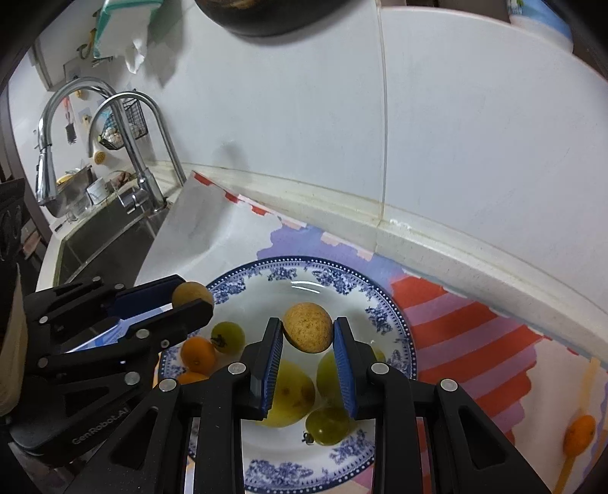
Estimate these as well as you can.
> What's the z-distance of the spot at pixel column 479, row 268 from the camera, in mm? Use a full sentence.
Relative to the camera, the spot at pixel column 479, row 268 sits at a depth of 166 millimetres.
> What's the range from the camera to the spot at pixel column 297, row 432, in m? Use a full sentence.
Looking through the camera, the spot at pixel column 297, row 432 is about 0.132 metres away.
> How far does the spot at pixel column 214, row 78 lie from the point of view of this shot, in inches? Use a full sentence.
From the lens, the spot at pixel column 214, row 78 is about 8.8 inches away.
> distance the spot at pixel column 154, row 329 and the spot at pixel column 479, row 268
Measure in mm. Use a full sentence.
The spot at pixel column 479, row 268 lies at a distance from the spot at pixel column 154, row 329 of about 240 millimetres.
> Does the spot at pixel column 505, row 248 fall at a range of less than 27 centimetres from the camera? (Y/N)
Y.
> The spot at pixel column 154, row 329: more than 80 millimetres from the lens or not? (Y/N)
Y.
